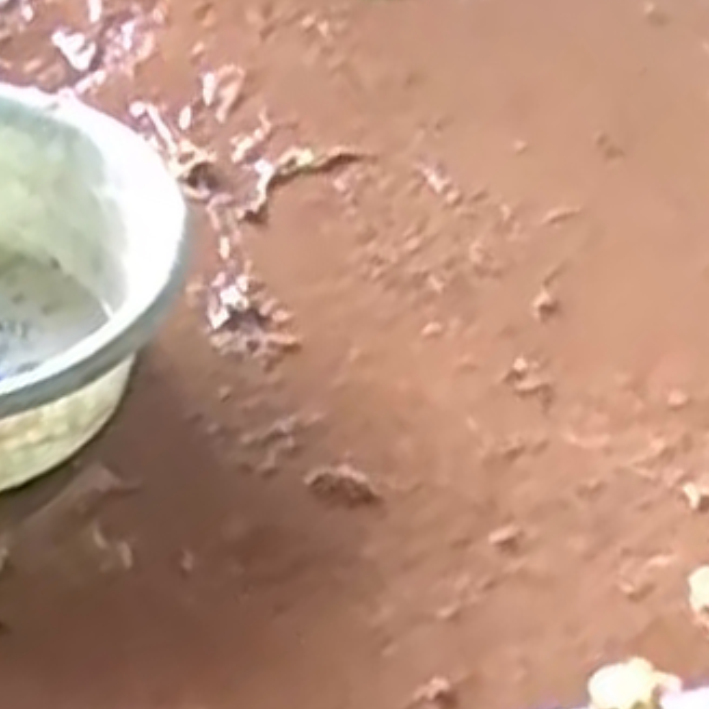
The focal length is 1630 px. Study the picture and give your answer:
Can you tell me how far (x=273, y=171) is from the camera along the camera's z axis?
4.315 ft

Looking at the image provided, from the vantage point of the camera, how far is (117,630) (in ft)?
3.16

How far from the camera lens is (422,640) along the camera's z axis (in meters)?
0.97

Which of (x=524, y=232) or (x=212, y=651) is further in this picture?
(x=524, y=232)

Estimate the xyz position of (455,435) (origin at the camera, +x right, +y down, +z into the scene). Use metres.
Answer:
(0.066, 0.053, 1.094)

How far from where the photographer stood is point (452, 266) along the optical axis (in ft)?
4.07

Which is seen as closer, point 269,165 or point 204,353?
point 204,353

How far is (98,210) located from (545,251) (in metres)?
0.35

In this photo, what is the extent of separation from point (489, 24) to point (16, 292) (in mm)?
549

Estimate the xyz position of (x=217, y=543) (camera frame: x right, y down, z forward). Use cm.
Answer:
(-8.5, 11.6, 101.2)

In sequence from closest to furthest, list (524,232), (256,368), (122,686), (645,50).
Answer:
(122,686) → (256,368) → (524,232) → (645,50)

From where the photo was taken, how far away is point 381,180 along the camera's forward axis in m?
1.31

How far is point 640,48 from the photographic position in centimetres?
144.5

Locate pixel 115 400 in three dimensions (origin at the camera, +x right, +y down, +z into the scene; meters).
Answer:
(-0.155, 0.030, 1.060)

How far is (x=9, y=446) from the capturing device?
1.00 metres

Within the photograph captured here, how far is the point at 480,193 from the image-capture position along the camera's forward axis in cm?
131.3

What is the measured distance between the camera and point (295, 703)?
0.93 metres

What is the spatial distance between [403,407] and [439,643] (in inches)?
7.66

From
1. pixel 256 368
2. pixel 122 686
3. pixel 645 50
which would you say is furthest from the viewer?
pixel 645 50

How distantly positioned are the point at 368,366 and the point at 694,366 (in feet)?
0.76

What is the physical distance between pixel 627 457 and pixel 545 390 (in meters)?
0.08

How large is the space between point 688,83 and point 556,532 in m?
0.54

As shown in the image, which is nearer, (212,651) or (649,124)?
(212,651)
